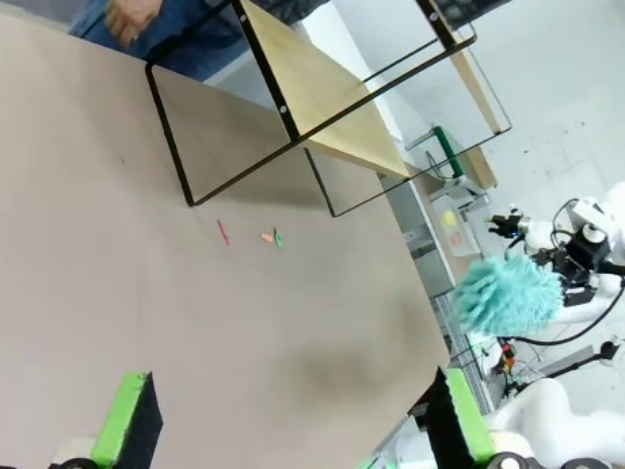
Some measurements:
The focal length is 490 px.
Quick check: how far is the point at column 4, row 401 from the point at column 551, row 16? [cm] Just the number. 320.3
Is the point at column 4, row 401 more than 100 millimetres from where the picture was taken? Yes.
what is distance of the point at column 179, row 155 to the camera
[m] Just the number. 0.619
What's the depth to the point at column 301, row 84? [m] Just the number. 0.550
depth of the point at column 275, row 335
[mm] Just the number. 616
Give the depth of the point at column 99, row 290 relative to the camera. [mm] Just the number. 409
